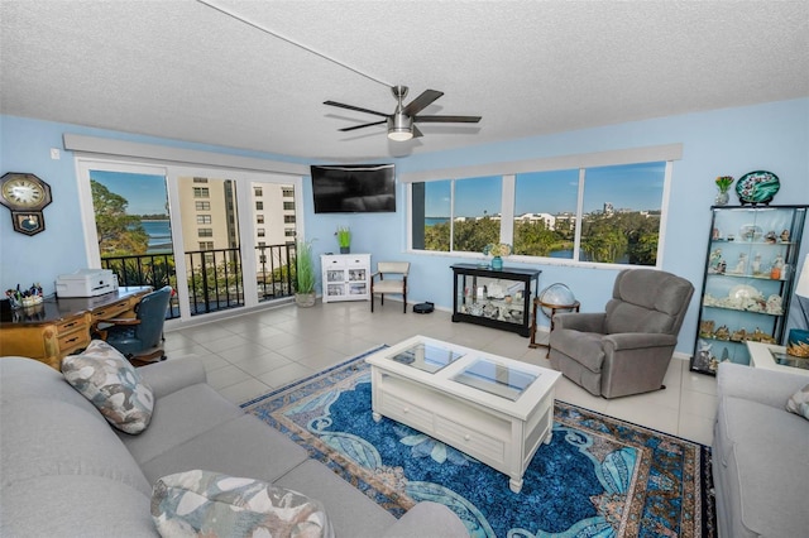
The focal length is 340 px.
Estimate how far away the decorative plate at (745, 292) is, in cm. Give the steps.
Endpoints: (728, 295), (762, 295)
Physical span: about 30.4 cm
Span in pixels = 762 - 728 = 34 px
Distance from the camera = focal length * physical span / span in pixels = 340 * 30.4 / 34 = 304.0 cm
